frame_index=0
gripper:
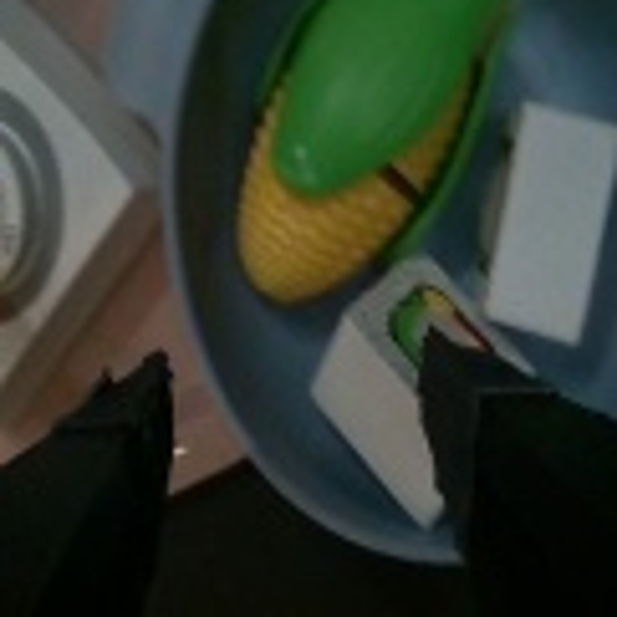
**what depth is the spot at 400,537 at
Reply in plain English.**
Looks like 19.8 cm.

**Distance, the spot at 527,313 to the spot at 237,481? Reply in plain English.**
That's roughly 9.6 cm.

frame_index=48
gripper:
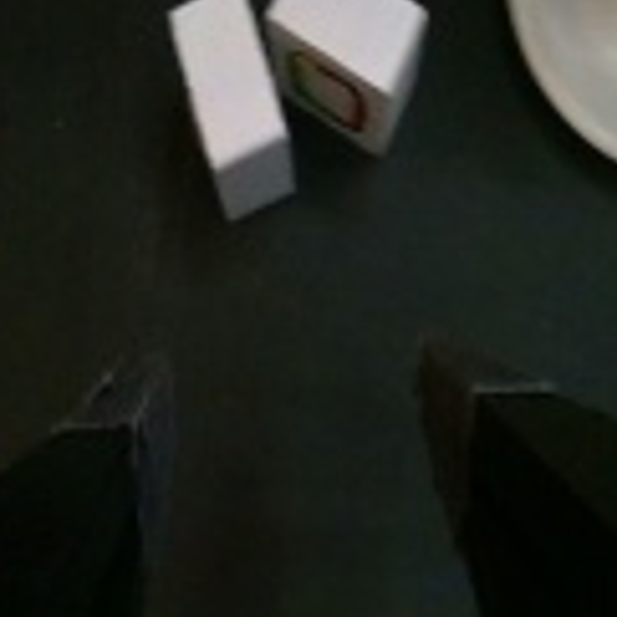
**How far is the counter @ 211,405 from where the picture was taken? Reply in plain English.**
Roughly 28.3 cm from the viewpoint.

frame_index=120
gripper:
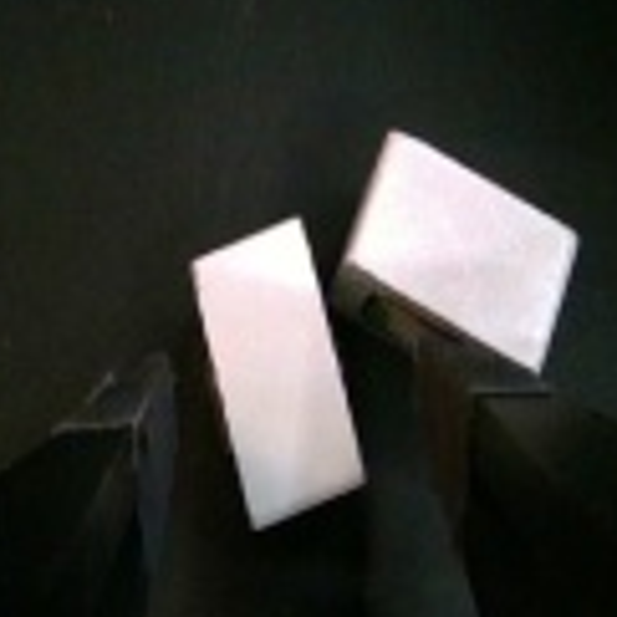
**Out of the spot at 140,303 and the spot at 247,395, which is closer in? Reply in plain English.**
It looks like the spot at 247,395 is nearer.

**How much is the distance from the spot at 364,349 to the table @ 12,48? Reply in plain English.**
~12.0 cm

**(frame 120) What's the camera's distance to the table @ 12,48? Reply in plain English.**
Close to 22.5 cm.

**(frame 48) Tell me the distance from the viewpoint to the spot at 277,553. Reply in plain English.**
Somewhere near 27.2 cm.

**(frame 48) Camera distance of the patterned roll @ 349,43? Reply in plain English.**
Looks like 27.0 cm.

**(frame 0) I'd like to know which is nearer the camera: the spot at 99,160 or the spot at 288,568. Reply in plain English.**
The spot at 99,160 sits closer.

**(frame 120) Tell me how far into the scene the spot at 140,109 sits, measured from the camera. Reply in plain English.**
22.6 cm from the camera.

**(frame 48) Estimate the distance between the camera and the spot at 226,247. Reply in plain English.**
I'd estimate 29.5 cm.

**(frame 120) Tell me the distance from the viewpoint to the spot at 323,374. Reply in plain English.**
I'd say 18.4 cm.

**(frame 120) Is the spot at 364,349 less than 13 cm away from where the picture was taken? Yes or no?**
no

